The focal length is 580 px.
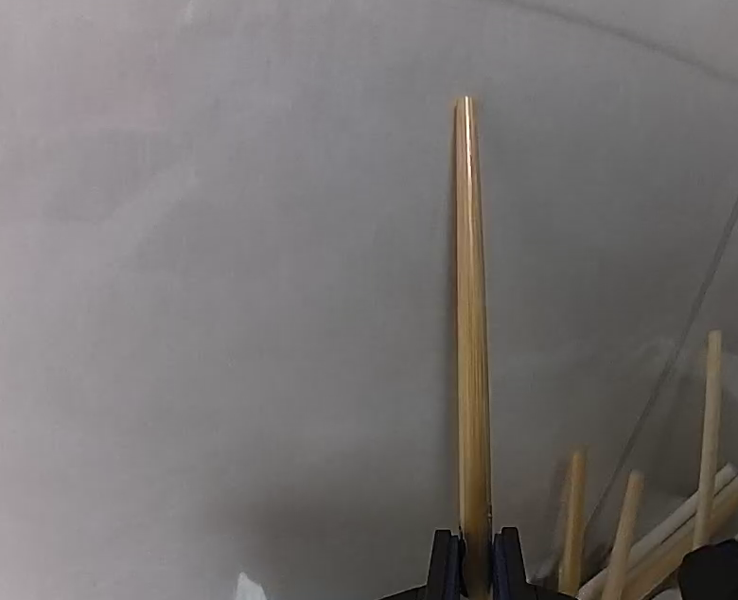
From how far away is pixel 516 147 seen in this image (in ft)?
0.419

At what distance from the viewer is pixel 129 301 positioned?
0.146m

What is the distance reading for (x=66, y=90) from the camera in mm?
121

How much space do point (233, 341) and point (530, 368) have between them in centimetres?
8.1

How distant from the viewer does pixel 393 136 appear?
5.03 inches

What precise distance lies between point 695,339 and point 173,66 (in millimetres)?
155

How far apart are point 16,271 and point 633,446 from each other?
0.632 ft

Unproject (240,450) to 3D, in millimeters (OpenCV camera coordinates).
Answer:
(-39, 44, 169)

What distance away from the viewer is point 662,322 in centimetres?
14.7

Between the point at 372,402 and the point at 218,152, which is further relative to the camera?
the point at 372,402

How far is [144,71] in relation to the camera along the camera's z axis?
0.393ft

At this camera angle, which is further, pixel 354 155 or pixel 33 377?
pixel 33 377

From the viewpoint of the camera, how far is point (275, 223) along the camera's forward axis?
0.137m

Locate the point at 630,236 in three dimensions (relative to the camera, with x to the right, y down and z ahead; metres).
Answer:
(0.065, -0.018, 0.136)

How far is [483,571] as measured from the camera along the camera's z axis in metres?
0.116

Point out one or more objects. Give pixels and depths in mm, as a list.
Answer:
- grey tiled wall (194, 171): 131 mm
- darker wooden chopstick (473, 323): 132 mm

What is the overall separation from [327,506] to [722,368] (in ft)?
0.435
